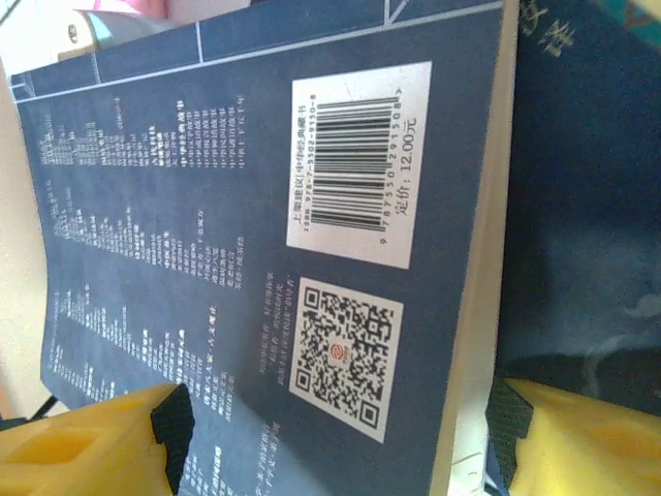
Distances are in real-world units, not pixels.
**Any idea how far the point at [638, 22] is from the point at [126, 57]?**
4.8 inches

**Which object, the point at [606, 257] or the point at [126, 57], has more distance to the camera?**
The point at [126, 57]

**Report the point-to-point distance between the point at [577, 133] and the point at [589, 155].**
0.2 inches

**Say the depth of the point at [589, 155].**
2.9 inches

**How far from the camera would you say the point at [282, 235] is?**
3.6 inches

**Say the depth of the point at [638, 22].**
2.5 inches

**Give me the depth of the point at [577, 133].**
2.9 inches

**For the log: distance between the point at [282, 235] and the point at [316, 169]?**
0.7 inches

